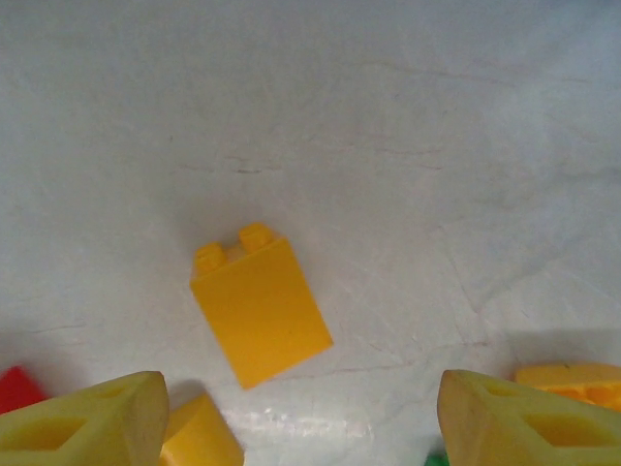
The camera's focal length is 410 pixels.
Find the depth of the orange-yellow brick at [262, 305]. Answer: 11.9 cm.
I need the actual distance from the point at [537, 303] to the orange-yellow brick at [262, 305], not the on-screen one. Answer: 13.3 cm.
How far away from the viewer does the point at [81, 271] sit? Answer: 13.6 cm.
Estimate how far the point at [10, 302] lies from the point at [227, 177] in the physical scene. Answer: 8.4 cm.
